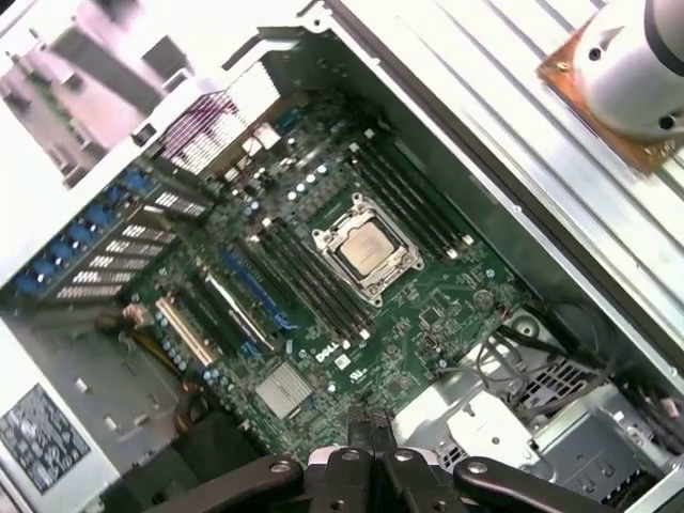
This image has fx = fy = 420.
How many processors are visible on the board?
There is one processor.
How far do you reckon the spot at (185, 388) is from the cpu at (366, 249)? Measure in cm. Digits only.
22.6
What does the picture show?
A black gripper reaches over an open Dell computer case, with a green motherboard, a processor and memory slots visible inside.
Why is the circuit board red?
It's green, not red.
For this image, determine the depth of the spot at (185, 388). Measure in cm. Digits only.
41.7
